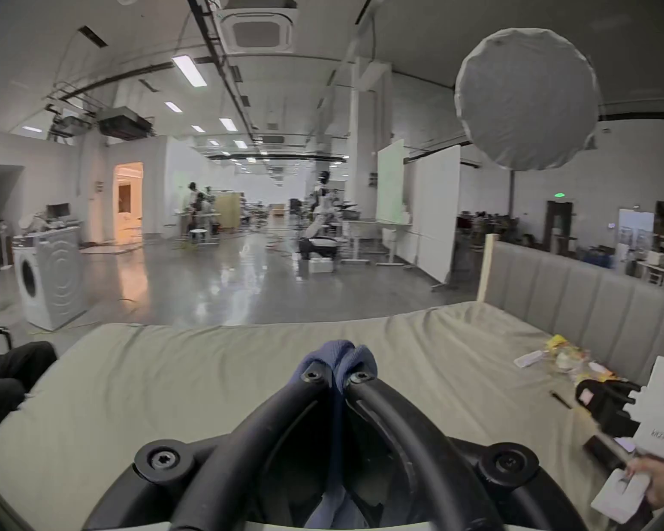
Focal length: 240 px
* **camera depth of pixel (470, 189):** 8.6 m
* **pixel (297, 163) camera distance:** 7.2 m
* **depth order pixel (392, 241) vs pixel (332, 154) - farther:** pixel (332, 154)
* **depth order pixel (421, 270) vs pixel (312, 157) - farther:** pixel (312, 157)
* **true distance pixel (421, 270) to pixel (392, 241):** 0.9 m
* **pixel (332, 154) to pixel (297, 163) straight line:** 1.2 m
